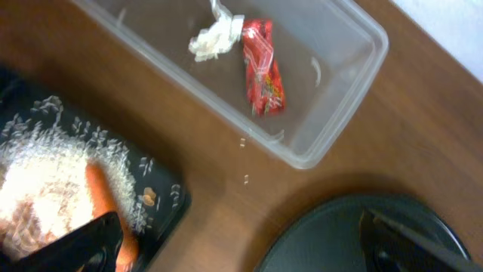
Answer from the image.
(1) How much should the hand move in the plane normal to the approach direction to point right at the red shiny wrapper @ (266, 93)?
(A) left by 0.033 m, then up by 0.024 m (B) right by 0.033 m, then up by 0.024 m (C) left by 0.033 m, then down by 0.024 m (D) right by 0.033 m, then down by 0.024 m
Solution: D
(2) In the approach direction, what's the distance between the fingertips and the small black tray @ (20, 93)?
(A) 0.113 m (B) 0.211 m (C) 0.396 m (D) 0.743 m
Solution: B
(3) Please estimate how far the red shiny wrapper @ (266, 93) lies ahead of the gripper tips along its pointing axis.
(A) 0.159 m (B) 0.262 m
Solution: B
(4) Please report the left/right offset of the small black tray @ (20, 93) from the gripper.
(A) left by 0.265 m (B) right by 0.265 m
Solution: A
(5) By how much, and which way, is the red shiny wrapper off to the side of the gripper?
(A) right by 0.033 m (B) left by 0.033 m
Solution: A
